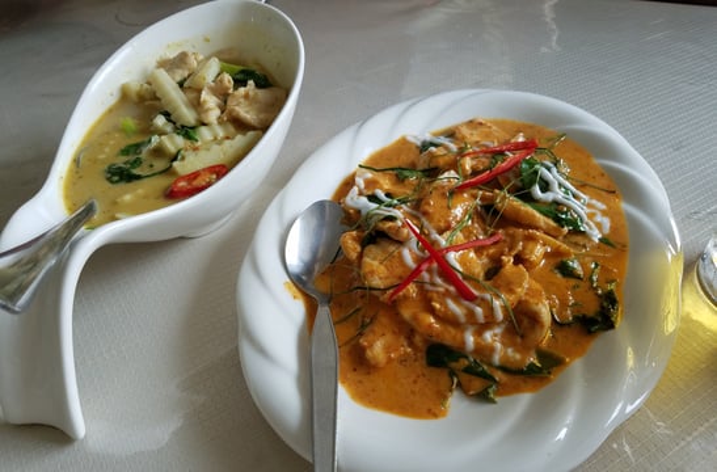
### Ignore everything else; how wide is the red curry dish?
176 mm

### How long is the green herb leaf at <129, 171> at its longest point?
39 mm

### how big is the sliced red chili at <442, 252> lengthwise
66 mm

